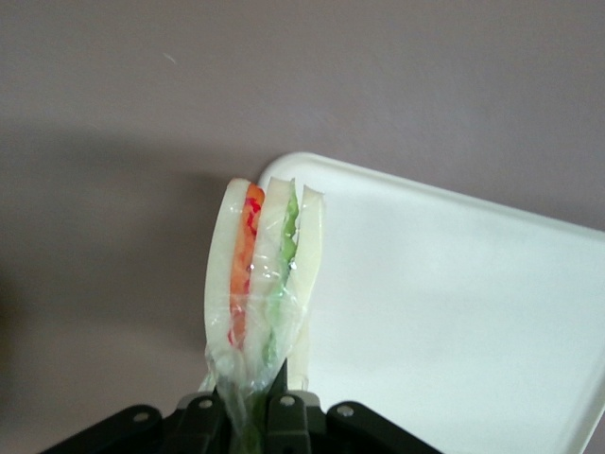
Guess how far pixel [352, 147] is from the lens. Around 28.5 centimeters
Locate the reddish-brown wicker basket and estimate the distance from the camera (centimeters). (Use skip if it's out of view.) skip
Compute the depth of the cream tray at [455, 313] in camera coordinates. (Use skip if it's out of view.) Around 32.7 centimeters
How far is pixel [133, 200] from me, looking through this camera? Around 27.7 centimeters
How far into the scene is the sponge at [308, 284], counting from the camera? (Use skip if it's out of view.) skip
